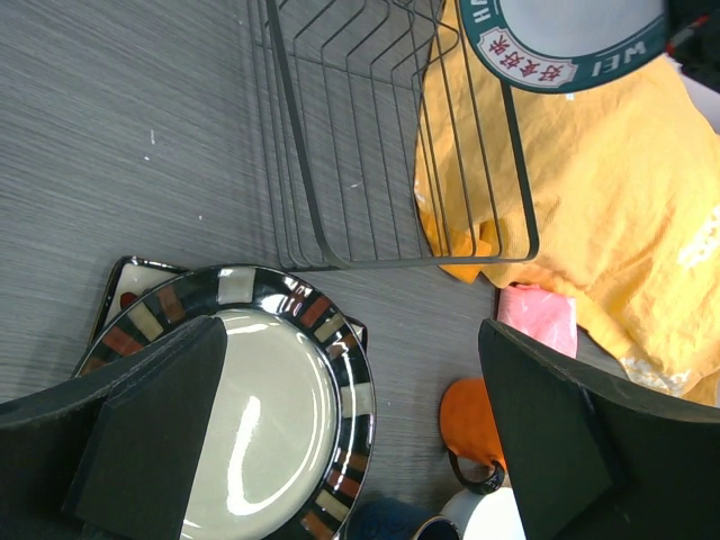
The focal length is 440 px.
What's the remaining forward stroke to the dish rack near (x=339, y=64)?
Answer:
About 37.2cm, forward only.
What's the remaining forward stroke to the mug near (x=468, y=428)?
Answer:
About 7.5cm, forward only.
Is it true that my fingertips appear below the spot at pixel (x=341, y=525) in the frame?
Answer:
No.
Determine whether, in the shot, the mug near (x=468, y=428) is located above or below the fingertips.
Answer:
The mug near (x=468, y=428) appears below the fingertips in the shot.
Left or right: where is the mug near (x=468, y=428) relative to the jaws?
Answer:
My answer: right.
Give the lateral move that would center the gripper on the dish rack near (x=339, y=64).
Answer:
Something like 1.6cm to the left.
